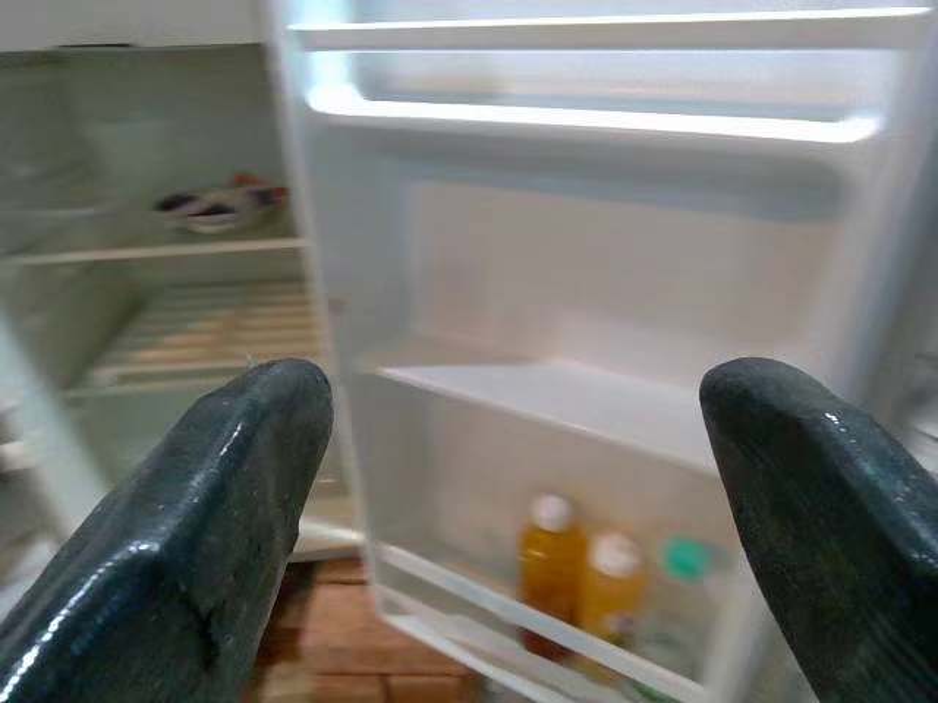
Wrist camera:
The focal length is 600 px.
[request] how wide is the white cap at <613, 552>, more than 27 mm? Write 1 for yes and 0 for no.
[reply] 1
